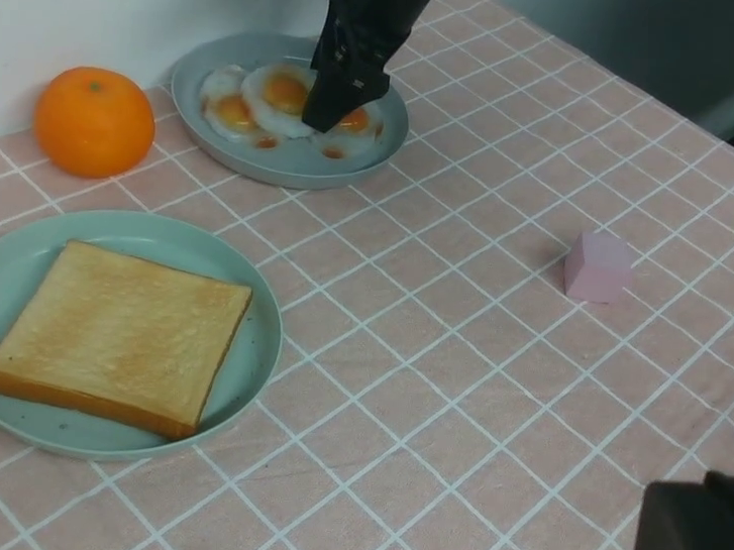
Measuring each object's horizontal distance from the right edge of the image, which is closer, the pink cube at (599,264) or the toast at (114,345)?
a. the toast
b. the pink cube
b
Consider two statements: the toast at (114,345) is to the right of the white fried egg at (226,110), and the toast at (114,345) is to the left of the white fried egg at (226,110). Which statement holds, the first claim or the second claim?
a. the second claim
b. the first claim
a
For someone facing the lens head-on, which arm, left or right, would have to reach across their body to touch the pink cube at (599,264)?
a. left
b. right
b
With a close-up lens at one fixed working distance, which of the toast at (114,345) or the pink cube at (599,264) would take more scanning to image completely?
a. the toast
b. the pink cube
a
